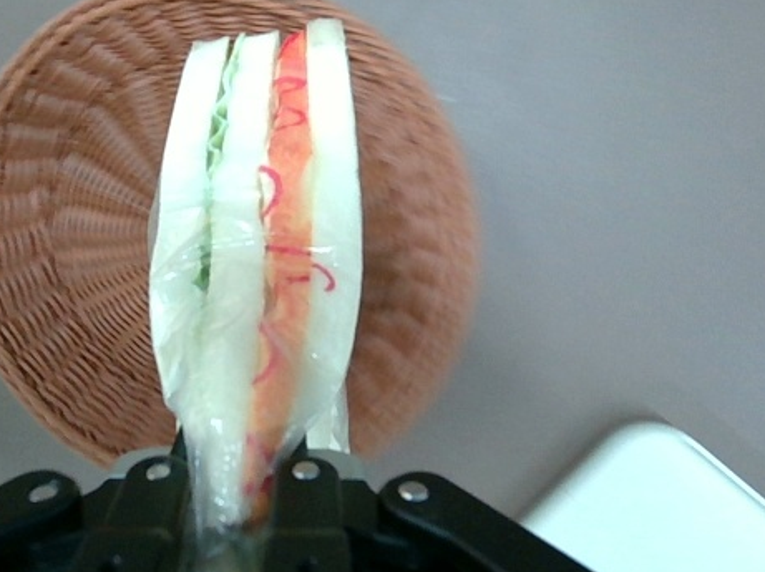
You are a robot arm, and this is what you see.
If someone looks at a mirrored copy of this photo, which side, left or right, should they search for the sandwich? right
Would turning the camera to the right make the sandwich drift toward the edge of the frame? yes
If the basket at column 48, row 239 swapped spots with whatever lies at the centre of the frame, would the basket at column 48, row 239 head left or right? right
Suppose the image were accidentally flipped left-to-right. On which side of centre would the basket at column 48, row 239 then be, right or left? right
